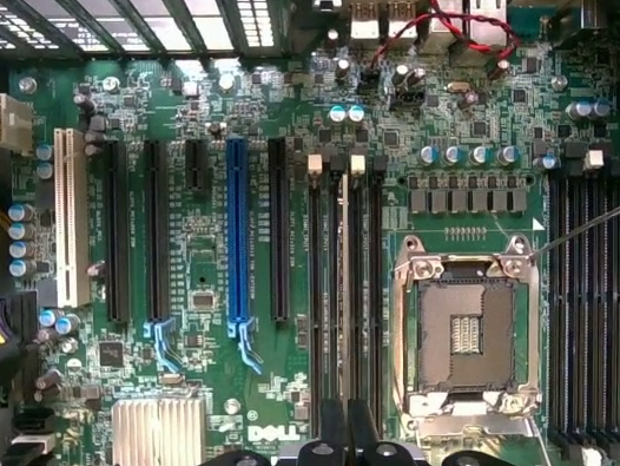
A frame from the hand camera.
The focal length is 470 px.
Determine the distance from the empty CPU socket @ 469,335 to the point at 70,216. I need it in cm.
20.7cm
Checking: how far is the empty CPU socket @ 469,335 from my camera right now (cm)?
23.9cm
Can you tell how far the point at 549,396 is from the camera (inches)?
9.5in
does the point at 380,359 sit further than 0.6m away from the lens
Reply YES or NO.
NO
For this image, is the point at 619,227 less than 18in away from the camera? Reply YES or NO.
YES
